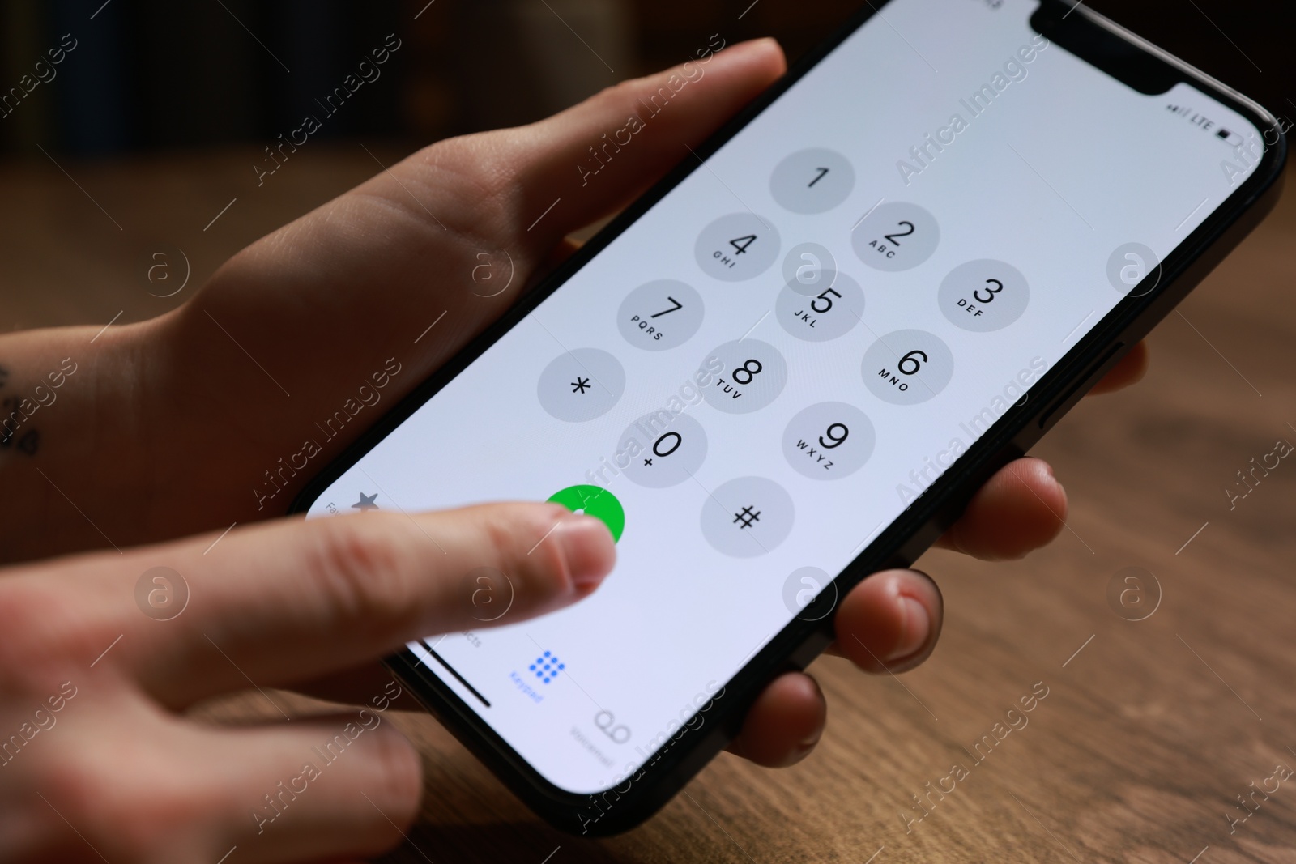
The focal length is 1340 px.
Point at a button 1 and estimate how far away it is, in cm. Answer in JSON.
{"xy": [813, 180], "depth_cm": 20.2}
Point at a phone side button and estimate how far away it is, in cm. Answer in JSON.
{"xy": [1080, 388], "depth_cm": 18.4}
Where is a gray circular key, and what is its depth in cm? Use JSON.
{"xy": [829, 440], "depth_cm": 18.3}
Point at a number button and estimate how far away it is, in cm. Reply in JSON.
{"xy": [896, 236], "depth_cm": 19.5}
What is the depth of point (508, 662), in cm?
17.4
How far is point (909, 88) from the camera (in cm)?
20.3
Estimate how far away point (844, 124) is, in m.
0.204
